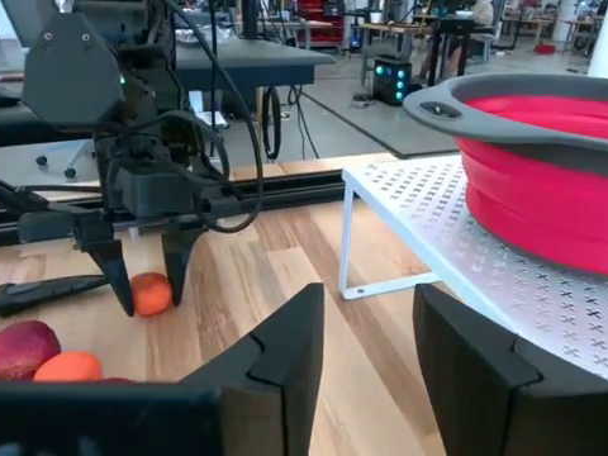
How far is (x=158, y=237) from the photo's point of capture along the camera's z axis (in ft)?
1.699

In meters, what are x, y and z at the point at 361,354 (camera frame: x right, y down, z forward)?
(0.049, 0.107, 0.347)

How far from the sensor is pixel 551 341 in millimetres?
168

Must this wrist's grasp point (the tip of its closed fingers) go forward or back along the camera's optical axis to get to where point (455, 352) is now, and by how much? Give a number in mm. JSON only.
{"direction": "back", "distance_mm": 32}

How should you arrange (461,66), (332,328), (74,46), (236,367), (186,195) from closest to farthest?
(236,367) → (74,46) → (186,195) → (332,328) → (461,66)

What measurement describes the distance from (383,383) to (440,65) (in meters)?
4.553

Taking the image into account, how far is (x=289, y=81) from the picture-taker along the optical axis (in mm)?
978

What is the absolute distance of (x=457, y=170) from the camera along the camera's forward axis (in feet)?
1.135

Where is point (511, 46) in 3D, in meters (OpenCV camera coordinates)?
(2.513, -2.205, 4.822)

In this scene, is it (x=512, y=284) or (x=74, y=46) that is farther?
(x=74, y=46)

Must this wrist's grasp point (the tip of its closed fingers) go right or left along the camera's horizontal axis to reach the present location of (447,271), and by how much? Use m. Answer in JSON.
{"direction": "right", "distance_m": 0.061}

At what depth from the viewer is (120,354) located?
351 millimetres

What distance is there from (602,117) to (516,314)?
0.650 ft

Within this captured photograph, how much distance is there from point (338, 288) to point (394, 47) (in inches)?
182.74

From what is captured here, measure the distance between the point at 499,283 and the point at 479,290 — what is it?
14mm

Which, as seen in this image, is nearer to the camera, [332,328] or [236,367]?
[236,367]

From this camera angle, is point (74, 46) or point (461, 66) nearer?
point (74, 46)

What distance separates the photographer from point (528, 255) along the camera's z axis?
0.217 meters

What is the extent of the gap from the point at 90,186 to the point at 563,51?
5668 millimetres

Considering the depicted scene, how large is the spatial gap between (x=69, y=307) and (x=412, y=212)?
13.12 inches

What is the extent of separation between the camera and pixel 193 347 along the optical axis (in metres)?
0.356

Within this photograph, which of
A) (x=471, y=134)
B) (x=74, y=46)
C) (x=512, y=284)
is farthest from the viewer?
(x=74, y=46)

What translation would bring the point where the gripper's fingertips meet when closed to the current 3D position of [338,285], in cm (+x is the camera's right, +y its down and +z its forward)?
(1.8, 4.0, 31.1)

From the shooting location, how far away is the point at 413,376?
32.6cm

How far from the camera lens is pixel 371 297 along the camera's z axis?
41.5 centimetres

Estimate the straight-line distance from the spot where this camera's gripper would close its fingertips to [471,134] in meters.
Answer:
0.095

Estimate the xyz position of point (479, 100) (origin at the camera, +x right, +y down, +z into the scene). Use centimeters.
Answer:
(12.2, -8.8, 27.8)
